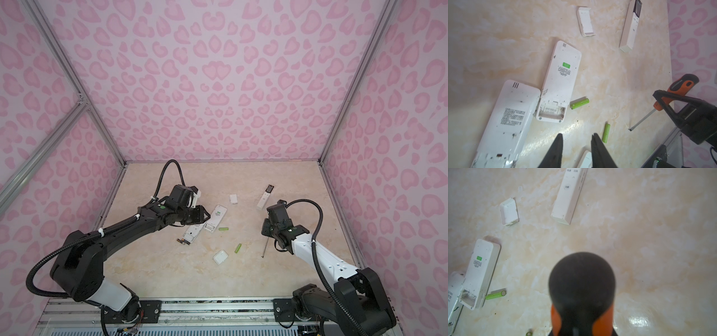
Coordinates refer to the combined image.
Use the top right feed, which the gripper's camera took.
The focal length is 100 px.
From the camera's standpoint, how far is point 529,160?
16.6 cm

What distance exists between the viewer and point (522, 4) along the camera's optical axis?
0.519 feet

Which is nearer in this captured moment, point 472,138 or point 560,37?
point 472,138

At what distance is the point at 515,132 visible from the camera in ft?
0.46

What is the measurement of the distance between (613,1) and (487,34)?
30.5 centimetres

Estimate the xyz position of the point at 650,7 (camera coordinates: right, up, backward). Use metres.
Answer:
(0.258, 0.277, -0.391)

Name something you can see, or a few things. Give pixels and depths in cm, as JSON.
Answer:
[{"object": "orange-handled screwdriver", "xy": [683, 84], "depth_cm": 23.4}, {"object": "table", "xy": [485, 32], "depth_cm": 13.3}, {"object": "face-down white remote", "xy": [561, 79], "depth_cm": 17.8}, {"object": "green battery", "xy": [606, 132], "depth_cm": 25.6}]

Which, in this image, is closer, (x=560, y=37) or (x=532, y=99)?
(x=532, y=99)

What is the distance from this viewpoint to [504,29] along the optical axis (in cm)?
14.5

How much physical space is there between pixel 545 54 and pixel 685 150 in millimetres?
853

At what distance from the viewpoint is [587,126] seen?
23.2 cm

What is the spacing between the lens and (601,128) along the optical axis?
0.26 m

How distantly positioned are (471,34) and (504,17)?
0.05m

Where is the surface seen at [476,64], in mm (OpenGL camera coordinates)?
(-146, 25, -129)

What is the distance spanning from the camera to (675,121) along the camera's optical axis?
226mm

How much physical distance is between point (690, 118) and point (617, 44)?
0.22 metres

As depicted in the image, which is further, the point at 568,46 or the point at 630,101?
the point at 630,101

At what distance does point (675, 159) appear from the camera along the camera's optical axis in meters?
0.53
